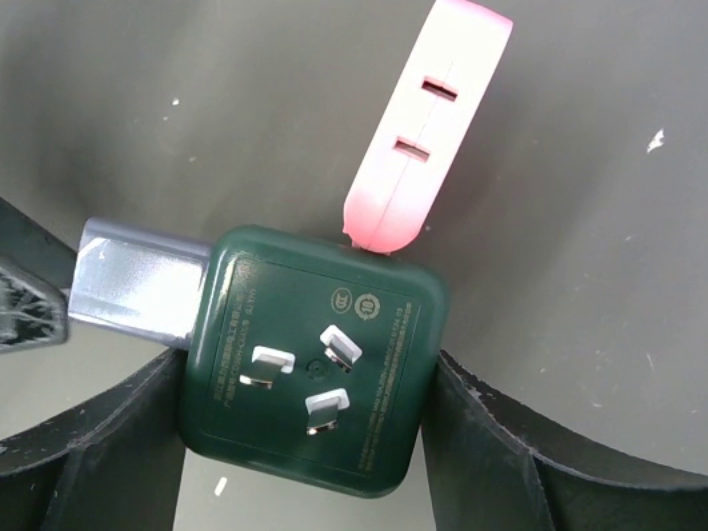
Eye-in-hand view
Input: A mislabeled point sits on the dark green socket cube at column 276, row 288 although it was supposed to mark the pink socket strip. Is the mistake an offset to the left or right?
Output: left
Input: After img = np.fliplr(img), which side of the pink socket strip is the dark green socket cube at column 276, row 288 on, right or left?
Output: right
